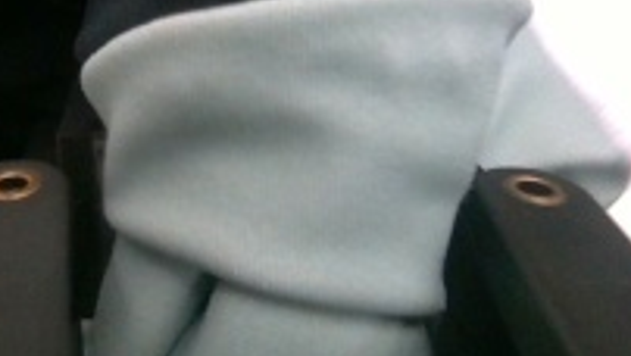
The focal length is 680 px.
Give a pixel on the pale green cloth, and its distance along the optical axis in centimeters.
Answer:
(292, 229), 7.1 centimeters

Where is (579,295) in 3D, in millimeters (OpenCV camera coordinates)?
(24, 11, 69)

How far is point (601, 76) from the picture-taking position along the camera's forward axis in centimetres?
31.8

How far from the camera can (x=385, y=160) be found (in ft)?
0.237

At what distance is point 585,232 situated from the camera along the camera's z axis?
0.260 ft

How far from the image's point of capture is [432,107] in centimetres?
7.3

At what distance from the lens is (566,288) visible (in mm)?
70

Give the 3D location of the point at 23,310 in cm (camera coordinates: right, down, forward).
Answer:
(-2.6, 1.2, 5.8)

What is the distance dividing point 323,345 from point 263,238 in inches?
0.49

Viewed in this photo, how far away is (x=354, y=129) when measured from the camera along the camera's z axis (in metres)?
0.071

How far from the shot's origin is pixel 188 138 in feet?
0.237

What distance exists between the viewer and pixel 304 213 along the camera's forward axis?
0.071m

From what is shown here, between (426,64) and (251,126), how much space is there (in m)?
0.019
